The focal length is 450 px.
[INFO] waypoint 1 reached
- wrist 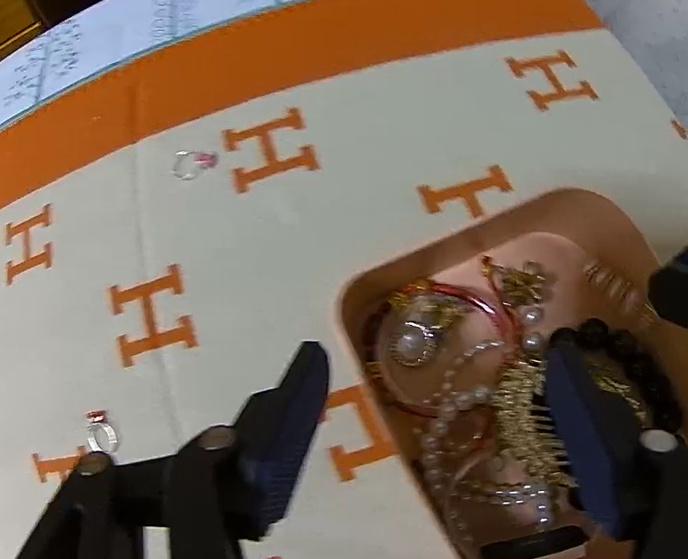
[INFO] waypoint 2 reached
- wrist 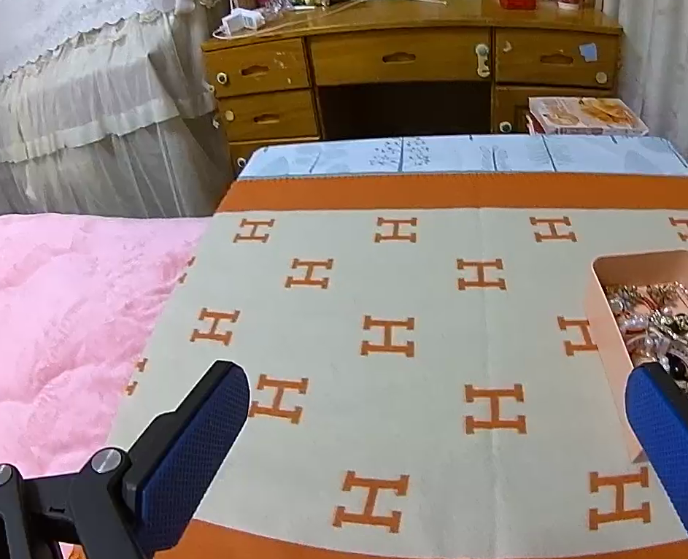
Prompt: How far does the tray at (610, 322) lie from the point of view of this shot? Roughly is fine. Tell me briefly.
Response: Roughly 12 in from the viewpoint.

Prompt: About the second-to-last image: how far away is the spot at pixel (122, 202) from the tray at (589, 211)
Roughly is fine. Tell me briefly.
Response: About 10 in, straight-line.

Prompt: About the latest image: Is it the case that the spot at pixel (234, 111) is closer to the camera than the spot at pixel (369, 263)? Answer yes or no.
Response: no

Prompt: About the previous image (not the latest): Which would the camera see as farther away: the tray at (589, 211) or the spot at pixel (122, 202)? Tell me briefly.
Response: It's the spot at pixel (122, 202).

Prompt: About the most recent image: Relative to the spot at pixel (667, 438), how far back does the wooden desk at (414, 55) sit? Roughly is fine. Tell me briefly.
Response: 39 in more distance.

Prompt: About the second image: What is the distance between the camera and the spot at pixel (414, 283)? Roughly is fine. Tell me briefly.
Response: Approximately 17 in.

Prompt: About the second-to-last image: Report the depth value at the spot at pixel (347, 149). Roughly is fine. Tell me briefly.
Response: Roughly 9 in.

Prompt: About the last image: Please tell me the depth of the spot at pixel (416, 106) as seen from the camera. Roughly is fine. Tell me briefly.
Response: 49 in from the camera.

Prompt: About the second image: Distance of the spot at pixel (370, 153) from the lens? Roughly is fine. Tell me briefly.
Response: About 25 in.

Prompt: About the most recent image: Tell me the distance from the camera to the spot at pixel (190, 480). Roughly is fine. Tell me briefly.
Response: 3 in.

